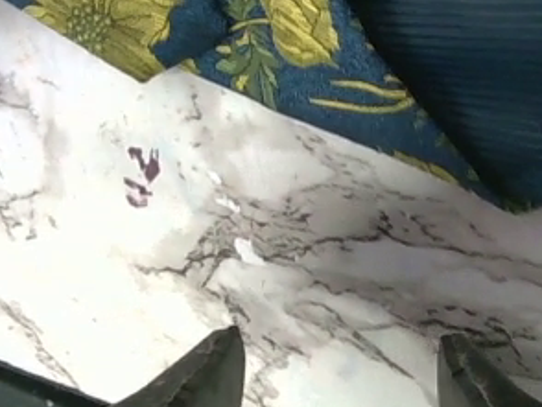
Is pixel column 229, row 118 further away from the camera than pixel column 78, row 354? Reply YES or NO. NO
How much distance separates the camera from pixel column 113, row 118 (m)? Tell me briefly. It's roughly 0.184 m from the lens.
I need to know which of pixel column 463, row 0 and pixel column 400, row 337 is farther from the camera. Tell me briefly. Farther: pixel column 400, row 337
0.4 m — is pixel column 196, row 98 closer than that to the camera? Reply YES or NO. YES
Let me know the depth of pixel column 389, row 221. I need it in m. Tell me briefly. About 0.143 m from the camera.
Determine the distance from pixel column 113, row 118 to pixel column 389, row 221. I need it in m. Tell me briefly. Around 0.078 m, point to point.
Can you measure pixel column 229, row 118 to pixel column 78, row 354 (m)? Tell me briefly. Roughly 0.130 m in a straight line.
